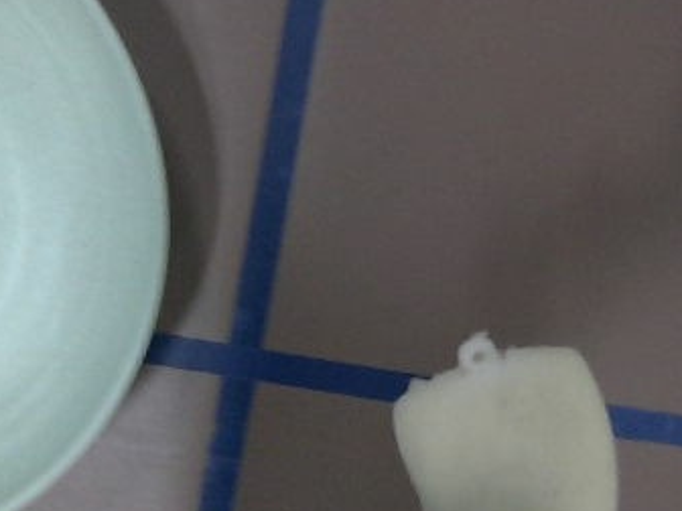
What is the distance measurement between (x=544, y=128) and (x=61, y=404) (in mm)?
155

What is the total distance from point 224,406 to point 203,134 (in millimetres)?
80

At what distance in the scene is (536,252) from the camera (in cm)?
26.9

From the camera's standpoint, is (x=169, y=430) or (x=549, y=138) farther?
(x=169, y=430)

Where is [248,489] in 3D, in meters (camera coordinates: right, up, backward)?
(-0.027, -0.071, -0.289)

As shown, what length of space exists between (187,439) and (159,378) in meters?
0.020

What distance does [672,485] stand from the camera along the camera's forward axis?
0.280 meters

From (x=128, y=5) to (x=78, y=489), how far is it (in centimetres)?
14.3

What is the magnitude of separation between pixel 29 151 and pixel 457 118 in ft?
0.386

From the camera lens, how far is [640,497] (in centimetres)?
28.2

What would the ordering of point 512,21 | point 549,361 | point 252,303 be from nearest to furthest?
point 549,361 → point 512,21 → point 252,303

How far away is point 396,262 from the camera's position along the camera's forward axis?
27.2 cm

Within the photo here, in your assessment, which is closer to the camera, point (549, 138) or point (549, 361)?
point (549, 361)

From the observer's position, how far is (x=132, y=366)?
255mm

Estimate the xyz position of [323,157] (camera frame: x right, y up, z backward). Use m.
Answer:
(-0.005, 0.028, -0.268)

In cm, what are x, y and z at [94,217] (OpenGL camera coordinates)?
(-6.7, 1.0, -26.7)

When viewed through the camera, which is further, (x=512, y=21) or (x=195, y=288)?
(x=195, y=288)

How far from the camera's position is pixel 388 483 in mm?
286

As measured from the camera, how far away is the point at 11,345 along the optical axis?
0.913 ft

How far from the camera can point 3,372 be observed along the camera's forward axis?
0.280 meters

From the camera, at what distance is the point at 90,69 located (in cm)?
25.2

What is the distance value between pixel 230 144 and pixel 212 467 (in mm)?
97

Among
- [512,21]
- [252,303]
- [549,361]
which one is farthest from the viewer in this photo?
[252,303]
